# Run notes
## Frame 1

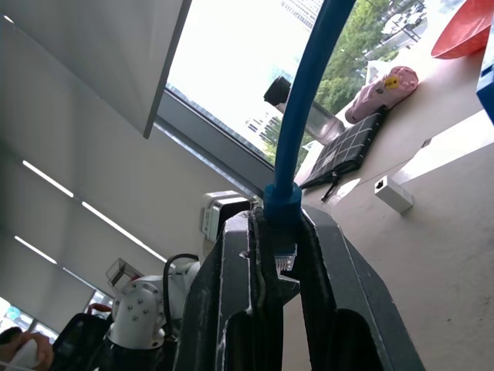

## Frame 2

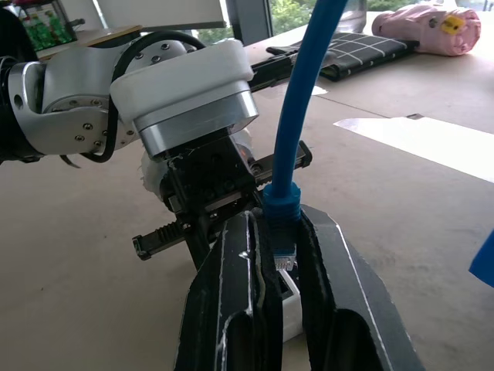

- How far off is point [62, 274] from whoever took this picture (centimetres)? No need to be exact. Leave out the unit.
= 22
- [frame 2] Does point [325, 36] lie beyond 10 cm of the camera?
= No.
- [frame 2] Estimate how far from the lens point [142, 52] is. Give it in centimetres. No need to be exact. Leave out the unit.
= 17
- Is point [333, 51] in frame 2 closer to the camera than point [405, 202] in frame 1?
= No.
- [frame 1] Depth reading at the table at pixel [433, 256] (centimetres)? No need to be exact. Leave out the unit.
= 24
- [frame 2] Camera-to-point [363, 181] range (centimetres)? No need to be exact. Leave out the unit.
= 23
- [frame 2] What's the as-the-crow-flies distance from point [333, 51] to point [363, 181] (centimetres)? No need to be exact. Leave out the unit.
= 28
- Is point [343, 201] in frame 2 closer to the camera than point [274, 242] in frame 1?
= No.
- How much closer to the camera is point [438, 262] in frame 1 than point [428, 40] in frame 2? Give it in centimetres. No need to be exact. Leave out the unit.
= 15
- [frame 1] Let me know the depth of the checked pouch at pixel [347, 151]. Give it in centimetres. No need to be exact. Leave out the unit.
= 52
